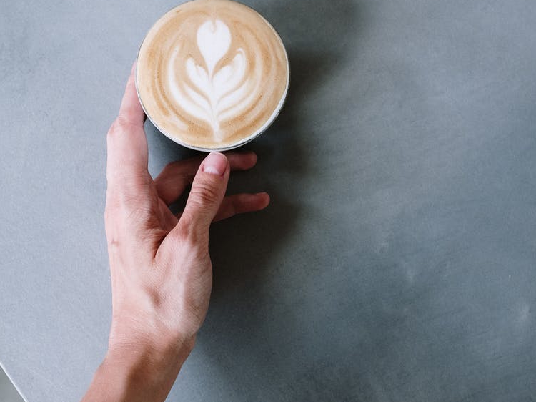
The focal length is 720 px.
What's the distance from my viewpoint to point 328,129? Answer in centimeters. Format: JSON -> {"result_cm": 43.8}
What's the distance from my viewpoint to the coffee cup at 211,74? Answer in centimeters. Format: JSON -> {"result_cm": 40.0}
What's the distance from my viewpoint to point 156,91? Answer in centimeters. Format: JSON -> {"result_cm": 39.7}
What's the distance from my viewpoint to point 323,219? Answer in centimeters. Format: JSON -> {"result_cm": 43.6}
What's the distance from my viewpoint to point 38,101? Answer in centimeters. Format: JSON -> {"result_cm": 43.6}
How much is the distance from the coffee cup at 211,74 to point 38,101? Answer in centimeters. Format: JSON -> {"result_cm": 11.3}
